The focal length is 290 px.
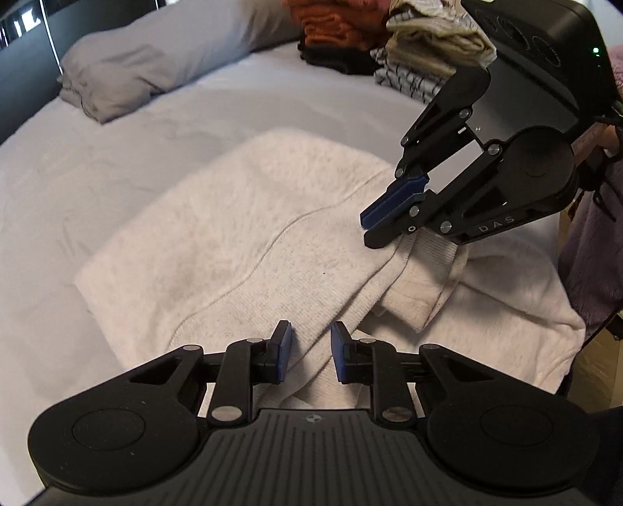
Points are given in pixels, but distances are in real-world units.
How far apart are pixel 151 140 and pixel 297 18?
0.388m

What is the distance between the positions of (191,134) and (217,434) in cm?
42.0

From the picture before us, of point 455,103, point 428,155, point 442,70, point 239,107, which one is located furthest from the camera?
point 239,107

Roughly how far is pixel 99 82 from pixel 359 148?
24.94 inches

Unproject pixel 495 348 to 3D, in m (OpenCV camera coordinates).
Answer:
(0.142, 0.070, 0.190)

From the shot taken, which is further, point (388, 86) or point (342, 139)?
point (388, 86)

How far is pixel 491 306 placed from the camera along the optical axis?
0.684 feet

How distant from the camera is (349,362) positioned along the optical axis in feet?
0.311

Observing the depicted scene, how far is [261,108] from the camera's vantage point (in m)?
0.404

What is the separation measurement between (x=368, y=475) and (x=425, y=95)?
50.1 cm

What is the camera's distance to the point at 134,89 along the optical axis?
0.432 metres

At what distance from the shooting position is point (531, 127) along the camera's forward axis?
0.305ft

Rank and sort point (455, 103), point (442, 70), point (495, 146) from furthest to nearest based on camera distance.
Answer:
point (442, 70) > point (455, 103) > point (495, 146)

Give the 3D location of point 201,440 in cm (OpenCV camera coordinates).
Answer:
(-2.5, 3.9, 5.1)

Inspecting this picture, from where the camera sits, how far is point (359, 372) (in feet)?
0.305

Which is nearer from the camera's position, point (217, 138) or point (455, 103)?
point (455, 103)

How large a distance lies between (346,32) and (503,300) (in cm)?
49.8

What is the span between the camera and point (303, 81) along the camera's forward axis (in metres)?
0.466

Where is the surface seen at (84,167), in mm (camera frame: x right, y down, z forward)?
(-386, -156, 353)

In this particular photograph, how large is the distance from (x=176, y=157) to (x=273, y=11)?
54.1 centimetres

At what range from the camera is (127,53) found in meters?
0.453

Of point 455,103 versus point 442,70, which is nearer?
point 455,103

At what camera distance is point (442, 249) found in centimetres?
16.9
